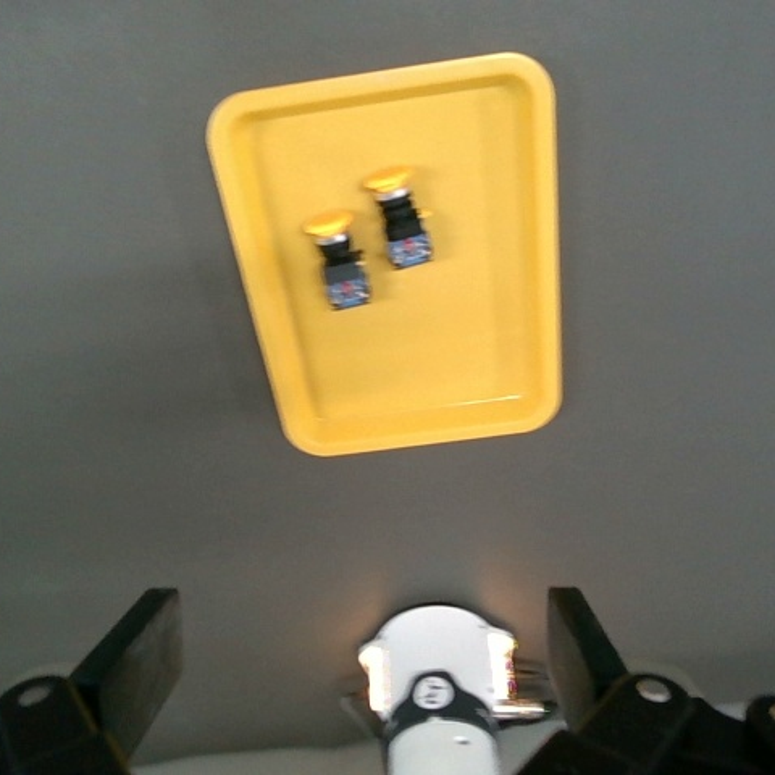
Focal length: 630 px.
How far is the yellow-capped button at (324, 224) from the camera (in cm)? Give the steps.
True size ≈ 4.2 cm
Opposite edges: (304, 230), (353, 218)
Size in pixels = √((353 − 304)² + (230 − 218)²) = 50 px
Depth = focal length × true size ÷ size in pixels = 630 × 4.2 ÷ 50 = 52.9 cm
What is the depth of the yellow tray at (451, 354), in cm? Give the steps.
True size ≈ 33.3 cm
Opposite edges: (374, 73), (425, 442)
Size in pixels = √((425 − 374)² + (442 − 73)²) = 373 px
Depth = focal length × true size ÷ size in pixels = 630 × 33.3 ÷ 373 = 56.2 cm
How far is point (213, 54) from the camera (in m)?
0.477
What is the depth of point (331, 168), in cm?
51.8
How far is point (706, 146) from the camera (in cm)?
51.2
